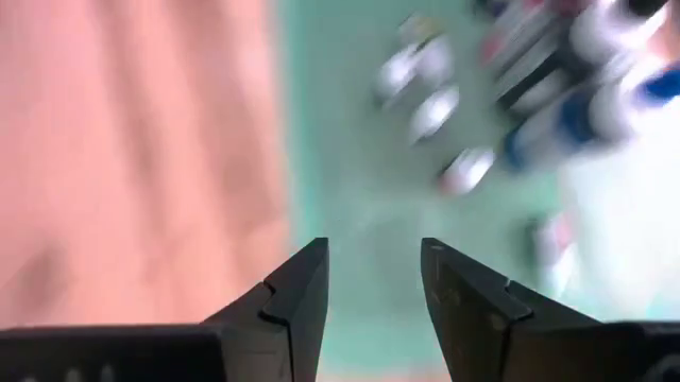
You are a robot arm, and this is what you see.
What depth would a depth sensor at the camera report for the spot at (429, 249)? 9.5cm
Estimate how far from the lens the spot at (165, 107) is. 22.5cm
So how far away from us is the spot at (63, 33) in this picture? 22.9cm
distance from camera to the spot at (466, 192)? 22.8cm
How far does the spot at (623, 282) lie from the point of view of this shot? 22.4cm
